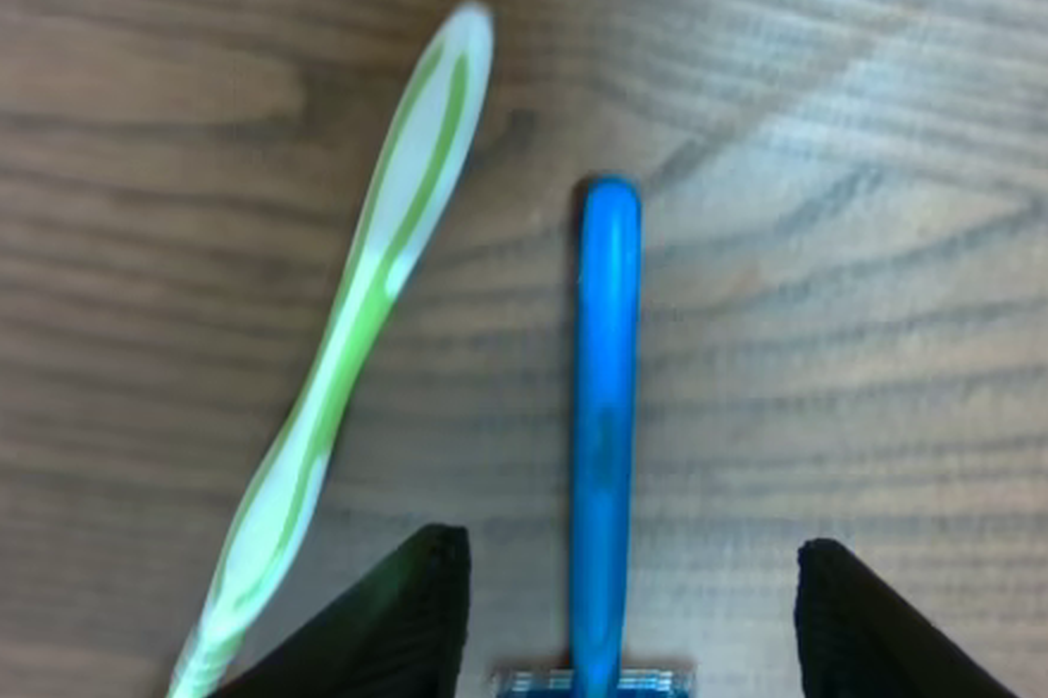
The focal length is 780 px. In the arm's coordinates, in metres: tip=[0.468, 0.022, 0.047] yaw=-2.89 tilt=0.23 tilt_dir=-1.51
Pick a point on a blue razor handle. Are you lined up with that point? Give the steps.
Blue razor handle: pixel (613, 210)
Going straight down, the gripper lands at: (612, 416)
Gap right in the image ~ 0.000 m
Gap up in the image ~ 0.038 m
Image right, in the arm's axes = (cos(yaw), sin(yaw)) = (cos(-2.89), sin(-2.89)) = (-0.969, -0.249)
Image up, in the arm's axes = (-sin(yaw), cos(yaw)) = (0.249, -0.969)
Move = gap right * image right + gap up * image up = 0.000 * (-0.969, -0.249) + 0.038 * (0.249, -0.969) = (0.009, -0.037) m
New position = tip + move = (0.468, 0.022) + (0.009, -0.037) = (0.477, -0.015) m
Length of the move = sqrt(0.009**2 + (-0.037)**2) = 0.038 m
Lined up (within 0.02 m)? 0.038 >= 0.02, so no
